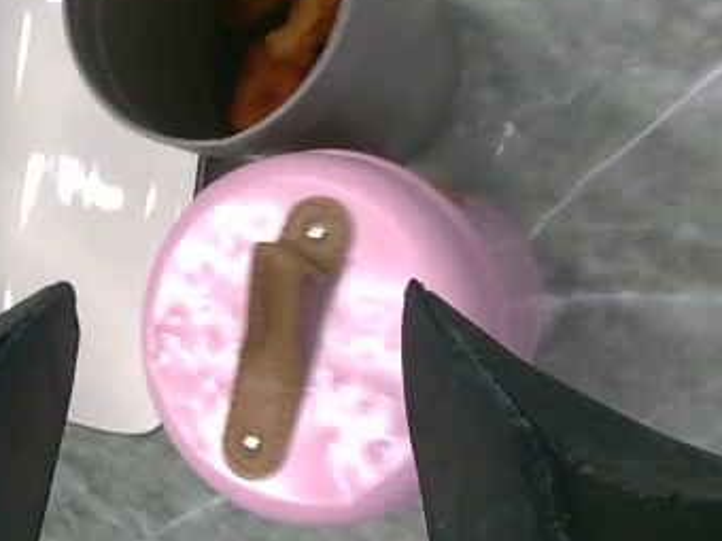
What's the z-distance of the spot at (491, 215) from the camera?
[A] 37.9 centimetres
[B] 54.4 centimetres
[A] 37.9 centimetres
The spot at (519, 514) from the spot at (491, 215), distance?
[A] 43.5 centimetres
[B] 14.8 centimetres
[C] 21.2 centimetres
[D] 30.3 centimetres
[D] 30.3 centimetres
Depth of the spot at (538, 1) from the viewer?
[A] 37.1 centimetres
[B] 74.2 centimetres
[A] 37.1 centimetres
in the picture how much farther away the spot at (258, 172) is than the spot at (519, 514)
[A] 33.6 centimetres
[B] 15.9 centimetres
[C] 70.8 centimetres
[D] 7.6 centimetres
[B] 15.9 centimetres
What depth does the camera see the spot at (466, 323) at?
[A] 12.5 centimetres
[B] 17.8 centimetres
[A] 12.5 centimetres
